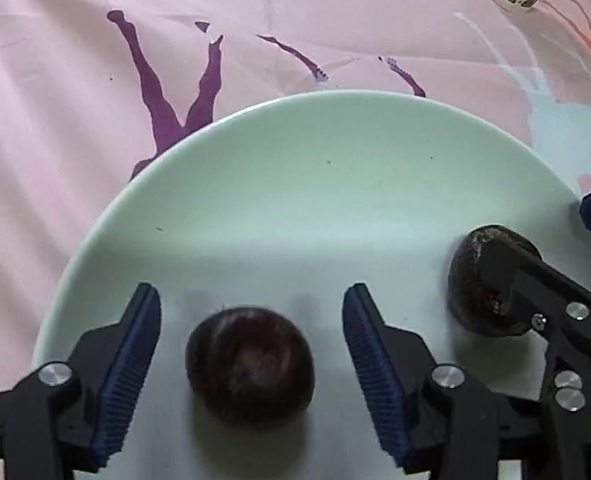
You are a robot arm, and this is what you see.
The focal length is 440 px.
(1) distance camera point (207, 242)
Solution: 156 millimeters
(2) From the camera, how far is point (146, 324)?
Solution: 108 millimeters
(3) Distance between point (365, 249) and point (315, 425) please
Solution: 73 millimeters
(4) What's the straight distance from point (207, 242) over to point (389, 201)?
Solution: 79 millimeters
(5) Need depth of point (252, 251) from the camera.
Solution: 164 millimeters
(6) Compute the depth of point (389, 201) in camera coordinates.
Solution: 183 millimeters
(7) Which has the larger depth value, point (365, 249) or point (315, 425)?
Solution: point (365, 249)
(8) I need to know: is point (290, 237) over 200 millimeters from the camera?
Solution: nope
